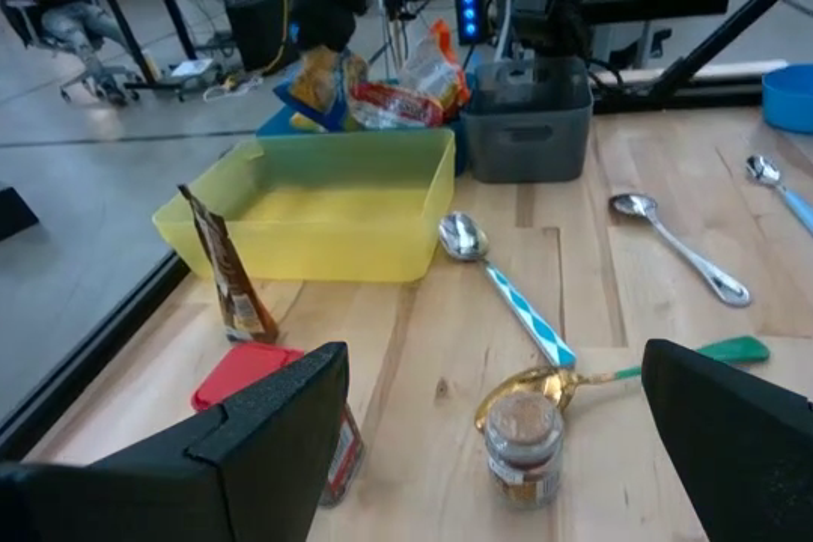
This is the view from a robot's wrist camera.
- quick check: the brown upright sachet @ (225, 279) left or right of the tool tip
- That's left.
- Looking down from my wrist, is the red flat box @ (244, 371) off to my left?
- Yes.
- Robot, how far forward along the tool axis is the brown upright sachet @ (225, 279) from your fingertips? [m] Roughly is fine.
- Roughly 0.23 meters.
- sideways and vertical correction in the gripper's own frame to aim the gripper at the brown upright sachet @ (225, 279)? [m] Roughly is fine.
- Go 0.17 meters left and 0.07 meters down.
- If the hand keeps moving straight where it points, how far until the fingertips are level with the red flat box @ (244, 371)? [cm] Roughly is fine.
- About 13 centimeters, forward only.
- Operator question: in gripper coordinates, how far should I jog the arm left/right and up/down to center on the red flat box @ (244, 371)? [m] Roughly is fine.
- It's 0.12 meters left and 0.08 meters down in the gripper's frame.
